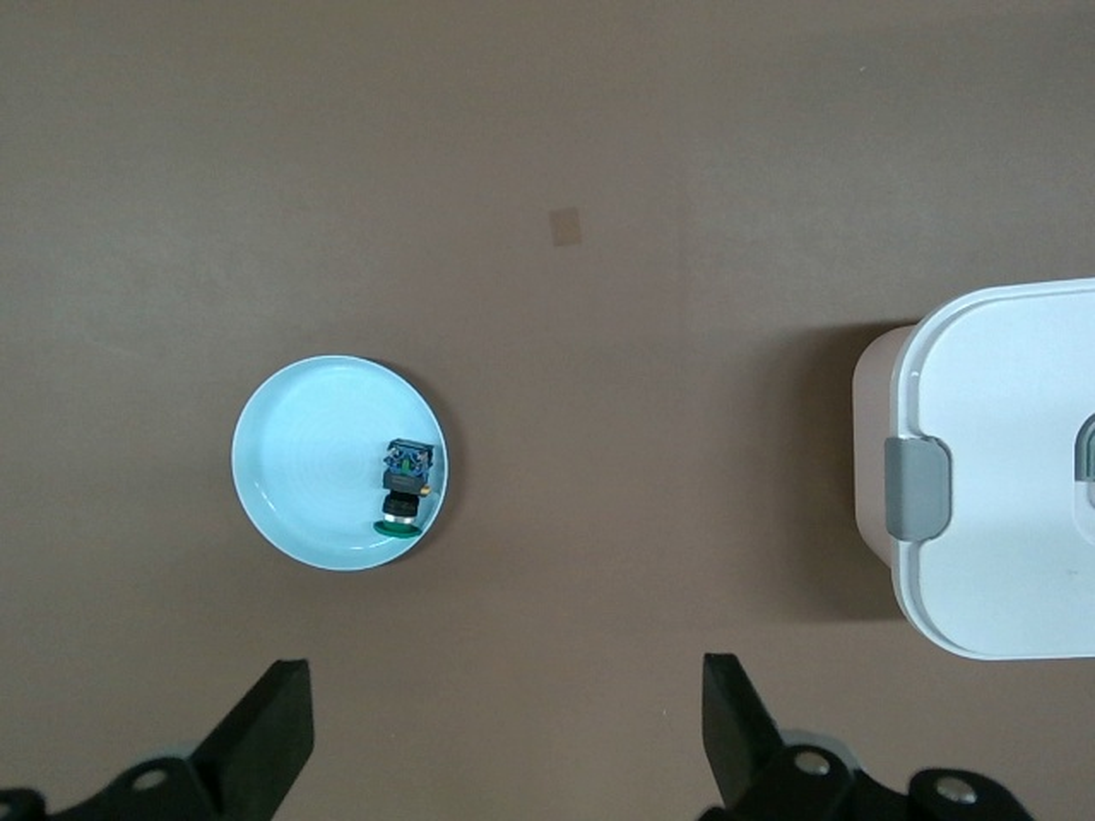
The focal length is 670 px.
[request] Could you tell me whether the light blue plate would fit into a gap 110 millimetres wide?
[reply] no
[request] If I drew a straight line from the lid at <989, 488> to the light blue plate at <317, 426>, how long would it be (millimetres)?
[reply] 499 millimetres
